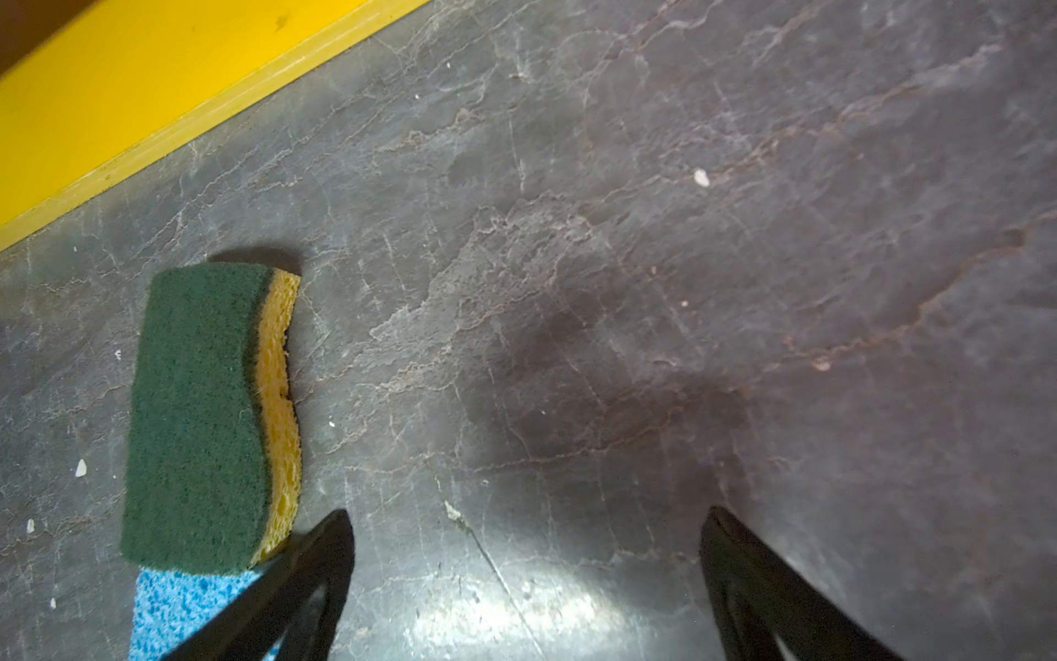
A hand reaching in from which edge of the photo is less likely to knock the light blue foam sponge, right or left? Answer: Right
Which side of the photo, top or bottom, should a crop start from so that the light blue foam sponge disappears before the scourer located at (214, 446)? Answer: Bottom
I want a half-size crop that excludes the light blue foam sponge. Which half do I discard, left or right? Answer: Left
